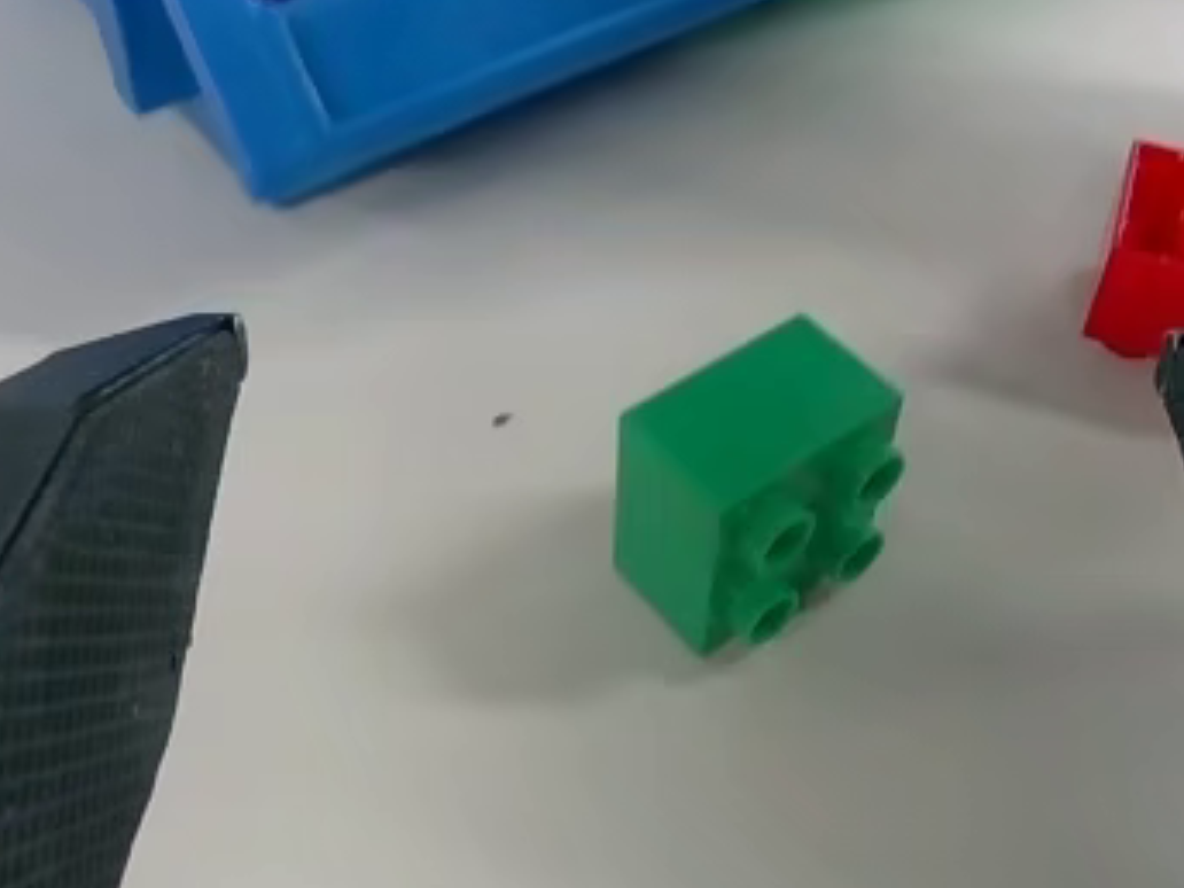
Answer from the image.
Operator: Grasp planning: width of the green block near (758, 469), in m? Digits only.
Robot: 0.044
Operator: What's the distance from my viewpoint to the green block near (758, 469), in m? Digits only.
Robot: 0.167
